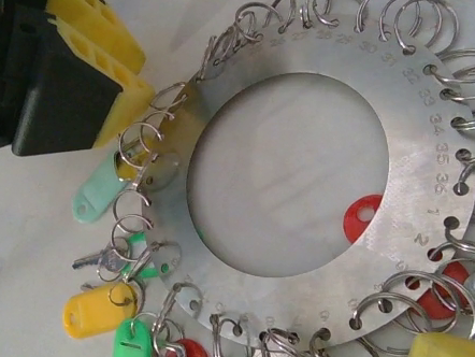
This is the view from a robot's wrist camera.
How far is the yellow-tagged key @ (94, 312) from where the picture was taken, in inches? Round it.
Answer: 8
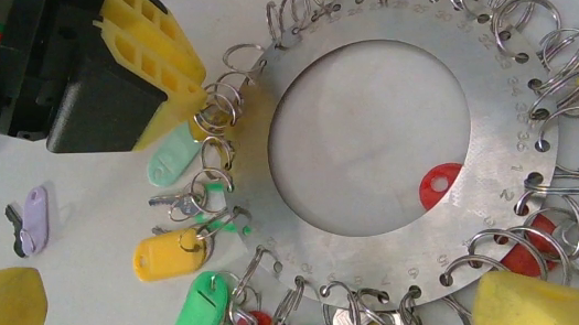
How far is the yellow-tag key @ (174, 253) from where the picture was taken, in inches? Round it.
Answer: 9
